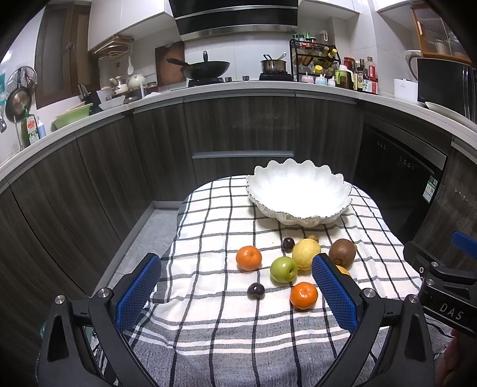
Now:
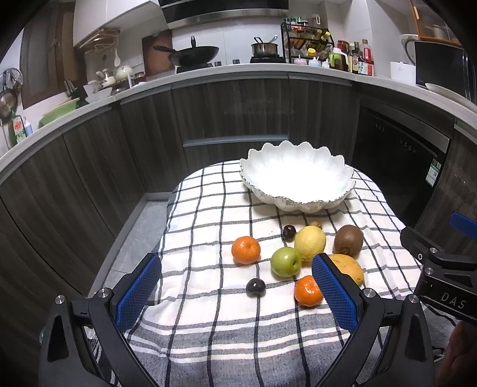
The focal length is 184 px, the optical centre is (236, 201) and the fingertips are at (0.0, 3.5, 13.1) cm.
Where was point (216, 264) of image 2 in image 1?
[222, 269]
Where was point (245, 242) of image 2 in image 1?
[249, 251]
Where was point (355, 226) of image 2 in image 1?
[349, 240]
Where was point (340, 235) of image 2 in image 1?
[334, 247]
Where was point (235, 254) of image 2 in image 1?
[239, 261]
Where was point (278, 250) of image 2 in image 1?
[278, 259]
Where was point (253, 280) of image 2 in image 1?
[254, 284]
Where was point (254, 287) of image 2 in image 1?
[254, 290]
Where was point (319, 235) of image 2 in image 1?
[314, 247]
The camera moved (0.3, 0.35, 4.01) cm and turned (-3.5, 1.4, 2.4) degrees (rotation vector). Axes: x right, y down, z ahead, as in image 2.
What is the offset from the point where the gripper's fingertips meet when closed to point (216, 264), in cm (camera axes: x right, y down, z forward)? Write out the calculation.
Same point in image 1: (222, 269)
Lens distortion: small
With the camera's turn undone = (222, 269) rotated by (3.5, -1.4, -2.4) degrees = (220, 257)
Parallax in y = 257 - 264 = -7 px, too small to triangulate
Estimated depth ≈ 30.0 cm
Right of the camera ≈ -3.3 cm
Down from the camera ≈ 10.7 cm
Offset = (right, down, depth) - fingertips = (-3.3, 10.7, 30.0) - (0.0, 3.5, 13.1) = (-3.3, 7.2, 16.9) cm
Would the fingertips close on that exact spot? no
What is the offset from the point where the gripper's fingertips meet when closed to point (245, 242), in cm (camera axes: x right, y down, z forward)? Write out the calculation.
Same point in image 1: (249, 251)
Lens distortion: small
With the camera's turn undone = (249, 251) rotated by (3.5, -1.4, -2.4) degrees = (246, 239)
Parallax in y = 239 - 242 = -3 px, too small to triangulate
Estimated depth ≈ 28.7 cm
Right of the camera = (x - centre x) * depth / focal length = (245 - 236) * 28.7 / 184 = 1.4 cm
Down from the camera = (y - centre y) * depth / focal length = (242 - 201) * 28.7 / 184 = 6.4 cm
Offset = (right, down, depth) - fingertips = (1.4, 6.4, 28.7) - (0.0, 3.5, 13.1) = (1.4, 2.9, 15.6) cm
Would the fingertips close on that exact spot? no
